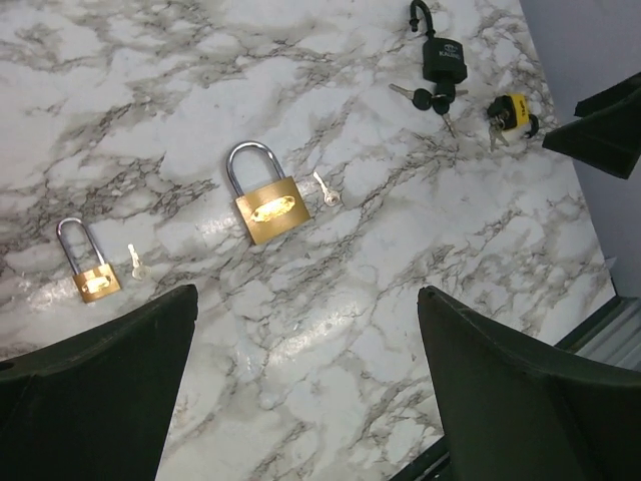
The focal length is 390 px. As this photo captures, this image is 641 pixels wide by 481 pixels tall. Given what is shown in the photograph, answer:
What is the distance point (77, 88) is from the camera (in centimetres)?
34.6

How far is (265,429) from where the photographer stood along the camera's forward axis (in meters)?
0.392

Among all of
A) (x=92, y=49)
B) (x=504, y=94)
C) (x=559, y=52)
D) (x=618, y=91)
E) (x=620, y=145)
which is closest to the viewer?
(x=620, y=145)

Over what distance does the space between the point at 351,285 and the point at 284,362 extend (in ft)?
0.365

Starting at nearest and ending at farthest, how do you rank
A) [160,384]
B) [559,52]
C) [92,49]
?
[160,384]
[92,49]
[559,52]

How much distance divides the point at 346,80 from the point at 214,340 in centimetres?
32.7

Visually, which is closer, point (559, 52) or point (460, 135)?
point (460, 135)

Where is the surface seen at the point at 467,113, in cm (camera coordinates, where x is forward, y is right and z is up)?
(54.2, 20.0, 18.3)

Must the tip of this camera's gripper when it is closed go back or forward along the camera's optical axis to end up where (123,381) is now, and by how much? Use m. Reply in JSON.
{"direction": "back", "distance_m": 0.053}

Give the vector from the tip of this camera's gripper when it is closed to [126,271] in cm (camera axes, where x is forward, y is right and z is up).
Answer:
(20.2, -17.1, -0.4)

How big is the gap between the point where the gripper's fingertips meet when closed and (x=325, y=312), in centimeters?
28.6

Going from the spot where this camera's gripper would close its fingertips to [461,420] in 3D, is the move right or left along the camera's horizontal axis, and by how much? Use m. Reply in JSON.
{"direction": "right", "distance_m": 0.044}

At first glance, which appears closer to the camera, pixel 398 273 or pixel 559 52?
pixel 398 273

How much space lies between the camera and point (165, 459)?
0.352 meters

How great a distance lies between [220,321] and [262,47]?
293mm

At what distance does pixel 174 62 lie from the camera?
1.256ft

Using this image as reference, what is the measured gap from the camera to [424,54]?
0.510m

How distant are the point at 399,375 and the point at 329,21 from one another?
42.6 cm

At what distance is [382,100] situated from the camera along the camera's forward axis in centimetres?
48.3

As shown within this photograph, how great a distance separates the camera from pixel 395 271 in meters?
0.472

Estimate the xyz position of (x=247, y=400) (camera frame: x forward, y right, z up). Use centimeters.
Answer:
(38.7, -7.5, -15.4)

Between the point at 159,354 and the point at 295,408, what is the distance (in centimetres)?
32.3

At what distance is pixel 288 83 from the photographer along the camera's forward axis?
0.432 m

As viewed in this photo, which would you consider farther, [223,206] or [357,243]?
[357,243]

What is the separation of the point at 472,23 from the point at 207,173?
1.470 feet

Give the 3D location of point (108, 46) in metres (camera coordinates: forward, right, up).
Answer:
(0.359, -0.199, 0.184)

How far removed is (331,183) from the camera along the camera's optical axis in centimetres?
44.5
